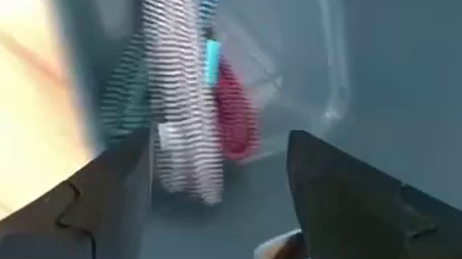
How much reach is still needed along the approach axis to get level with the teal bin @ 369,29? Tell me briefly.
10.0 centimeters from the fingertips.
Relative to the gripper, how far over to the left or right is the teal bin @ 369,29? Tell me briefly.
Maybe 7.7 centimeters to the right.
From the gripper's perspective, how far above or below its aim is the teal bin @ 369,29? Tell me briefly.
A correction of 0.4 centimeters up.
